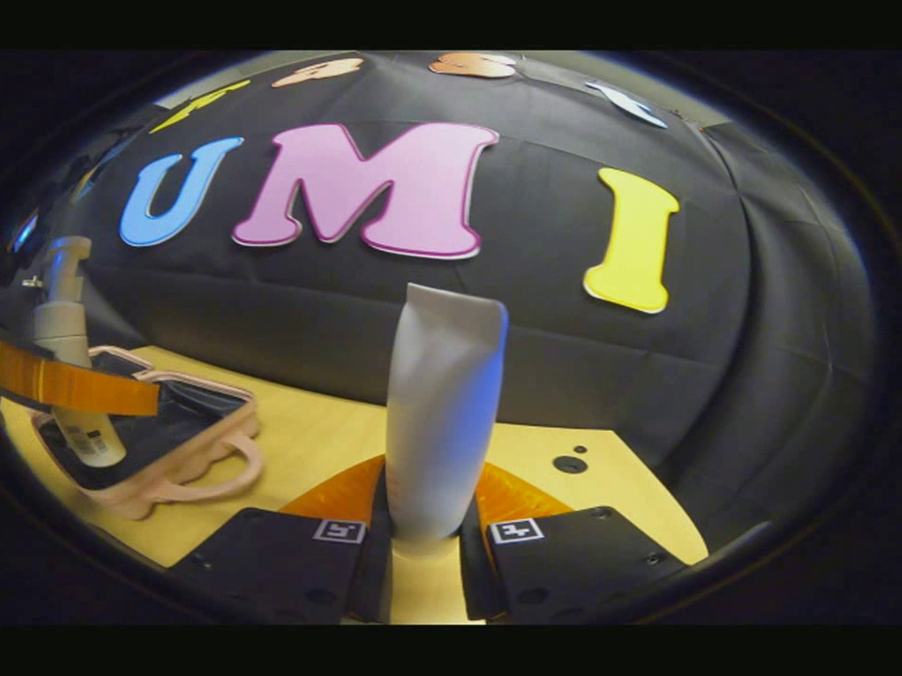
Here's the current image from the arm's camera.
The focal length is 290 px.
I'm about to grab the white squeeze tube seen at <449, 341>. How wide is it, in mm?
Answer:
roughly 29 mm
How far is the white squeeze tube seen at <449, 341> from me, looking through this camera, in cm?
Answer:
Estimated at 6.8 cm.
